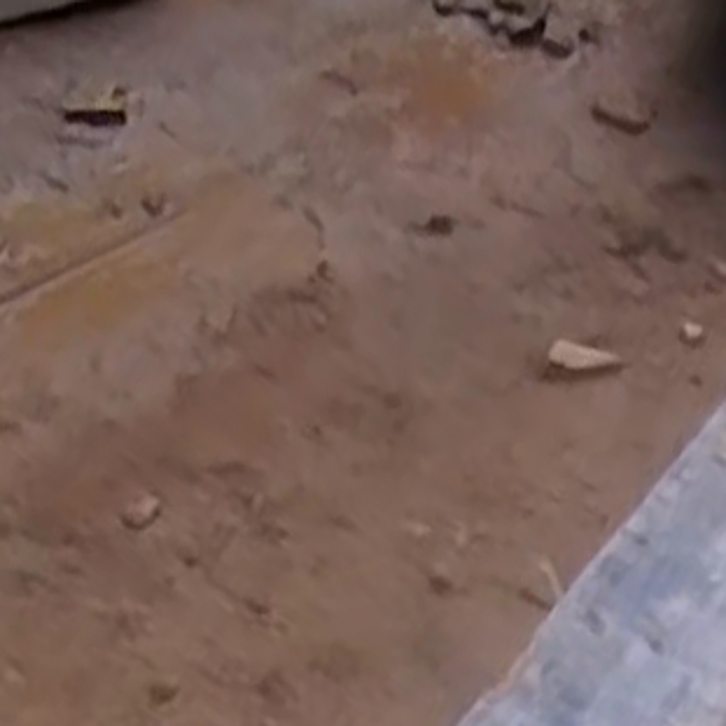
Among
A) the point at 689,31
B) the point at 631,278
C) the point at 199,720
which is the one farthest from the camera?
the point at 689,31

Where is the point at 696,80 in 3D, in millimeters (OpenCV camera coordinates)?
(249, -210, 1149)

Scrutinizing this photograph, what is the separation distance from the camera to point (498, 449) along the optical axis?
78.8 centimetres

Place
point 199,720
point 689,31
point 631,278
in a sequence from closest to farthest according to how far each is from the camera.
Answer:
1. point 199,720
2. point 631,278
3. point 689,31

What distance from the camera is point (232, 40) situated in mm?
1178

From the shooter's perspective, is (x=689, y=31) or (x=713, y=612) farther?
(x=689, y=31)

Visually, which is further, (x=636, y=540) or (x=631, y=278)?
(x=631, y=278)

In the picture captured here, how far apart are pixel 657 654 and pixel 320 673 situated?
145 mm

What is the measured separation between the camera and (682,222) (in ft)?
3.16

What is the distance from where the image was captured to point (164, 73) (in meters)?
1.11

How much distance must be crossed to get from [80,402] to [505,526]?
23.8 centimetres

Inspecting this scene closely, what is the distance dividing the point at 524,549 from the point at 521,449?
0.248 ft

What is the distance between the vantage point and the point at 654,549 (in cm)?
67.8

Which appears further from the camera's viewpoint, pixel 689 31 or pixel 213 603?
pixel 689 31

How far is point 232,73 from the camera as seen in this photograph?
113.2cm

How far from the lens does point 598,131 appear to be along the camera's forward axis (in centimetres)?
106.1

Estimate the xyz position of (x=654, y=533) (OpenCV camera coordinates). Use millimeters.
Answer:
(131, 76, 685)

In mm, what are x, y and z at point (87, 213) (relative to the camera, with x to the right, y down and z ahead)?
(-167, -91, 966)

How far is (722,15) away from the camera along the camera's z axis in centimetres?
127.5

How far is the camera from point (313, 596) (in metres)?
0.70

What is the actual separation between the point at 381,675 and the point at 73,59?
0.61m

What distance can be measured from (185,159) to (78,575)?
1.271 feet

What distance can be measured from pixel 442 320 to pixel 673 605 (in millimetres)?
278
